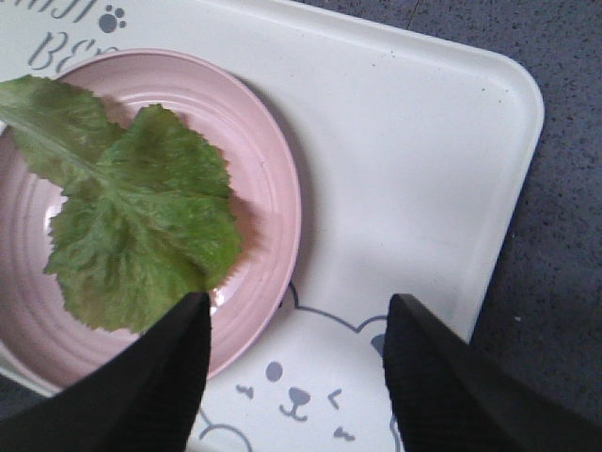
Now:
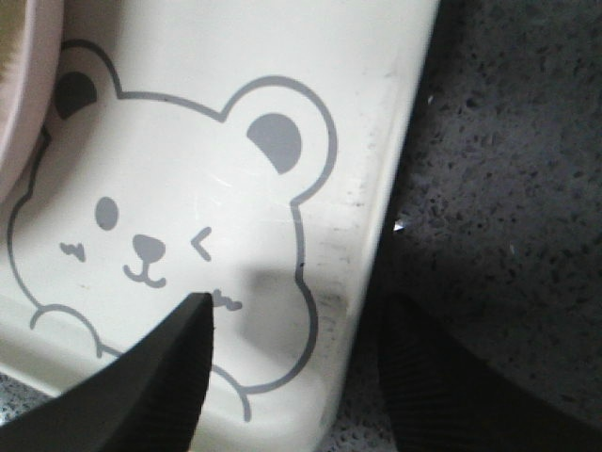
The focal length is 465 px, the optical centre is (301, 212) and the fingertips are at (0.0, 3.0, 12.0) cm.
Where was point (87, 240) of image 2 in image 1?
[256, 386]
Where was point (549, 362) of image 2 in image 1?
out of view
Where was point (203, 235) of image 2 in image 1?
[336, 393]
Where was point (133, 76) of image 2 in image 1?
[307, 296]
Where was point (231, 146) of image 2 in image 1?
[360, 347]
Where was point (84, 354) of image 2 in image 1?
out of view
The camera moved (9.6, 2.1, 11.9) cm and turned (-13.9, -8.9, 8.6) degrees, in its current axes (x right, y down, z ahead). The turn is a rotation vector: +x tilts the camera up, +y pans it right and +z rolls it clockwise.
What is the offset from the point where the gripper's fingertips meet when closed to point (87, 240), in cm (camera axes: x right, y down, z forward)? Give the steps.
Same point in image 1: (256, 386)
Lens distortion: small
Without the rotation = (256, 386) rotated by (13.9, 8.9, -8.6) degrees = (346, 265)
Shift in x = 346 − 87 = 259 px
Pixels from centre = 346 − 301 = 45 px
Depth = (focal length × move right − pixels from centre × move ahead) / shift = (465 × 9.6 − 45 × 11.9) / 259 = (4464 − 535.5) / 259 = 3928.5 / 259 = 15.2 cm
Right of the camera = (x − centre x) × depth / focal length = (87 − 301) × 15.2 / 465 = -7.0 cm
Down from the camera = (y − centre y) × depth / focal length = (240 − 212) × 15.2 / 465 = 0.9 cm
Offset = (right, down, depth) − fingertips = (-7.0, 0.9, 15.2) − (0.0, 3.0, 12.0) = (-7.0, -2.1, 3.2) cm
Is that point where the fingertips would close? no
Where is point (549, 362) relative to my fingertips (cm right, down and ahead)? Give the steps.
Same point in image 1: out of view, so can't triangulate
Estimated depth ≈ 11.2 cm
Right of the camera = (x − centre x) × depth / focal length = (549 − 301) × 11.2 / 465 = 6.0 cm
Down from the camera = (y − centre y) × depth / focal length = (362 − 212) × 11.2 / 465 = 3.6 cm
Offset = (right, down, depth) − fingertips = (6.0, 3.6, 11.2) − (0.0, 3.0, 12.0) = (6.0, 0.6, -0.8) cm
Is that point where the fingertips would close? no
